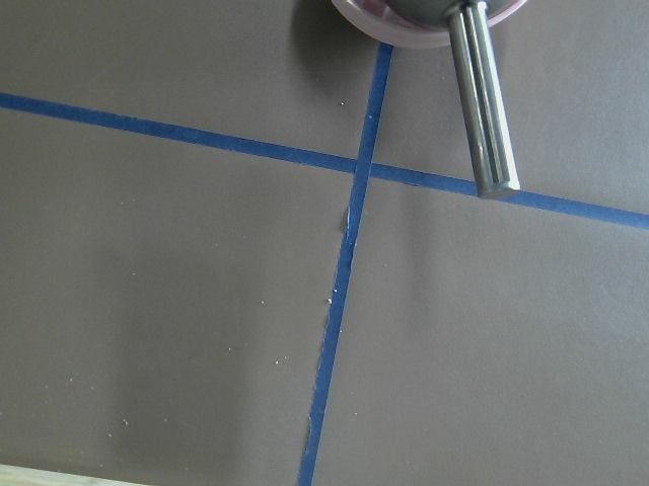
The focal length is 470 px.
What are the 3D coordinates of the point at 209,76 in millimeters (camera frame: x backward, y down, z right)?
(-323, -114, -80)

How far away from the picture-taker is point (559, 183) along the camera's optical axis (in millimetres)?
332

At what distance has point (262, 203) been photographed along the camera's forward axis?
32.4 cm

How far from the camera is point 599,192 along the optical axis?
333mm

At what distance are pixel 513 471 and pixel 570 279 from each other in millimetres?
142

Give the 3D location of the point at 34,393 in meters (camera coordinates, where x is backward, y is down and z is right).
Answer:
(-0.320, 0.104, -0.199)

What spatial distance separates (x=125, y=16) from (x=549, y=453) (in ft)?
1.396

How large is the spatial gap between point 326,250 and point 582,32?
240 millimetres

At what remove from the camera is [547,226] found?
332 mm

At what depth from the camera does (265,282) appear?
32.5 cm

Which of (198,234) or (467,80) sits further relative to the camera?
(198,234)

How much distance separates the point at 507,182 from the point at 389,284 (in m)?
0.134

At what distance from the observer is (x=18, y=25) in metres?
0.318

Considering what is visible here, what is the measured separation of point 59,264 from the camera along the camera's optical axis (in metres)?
0.320

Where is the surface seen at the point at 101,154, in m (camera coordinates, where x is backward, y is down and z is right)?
(-0.320, -0.060, -0.153)

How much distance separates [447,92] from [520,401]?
0.224 metres

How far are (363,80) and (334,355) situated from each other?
0.193 meters

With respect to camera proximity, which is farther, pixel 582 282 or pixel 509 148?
pixel 582 282

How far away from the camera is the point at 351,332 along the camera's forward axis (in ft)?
1.073

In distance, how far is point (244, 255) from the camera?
12.76 inches
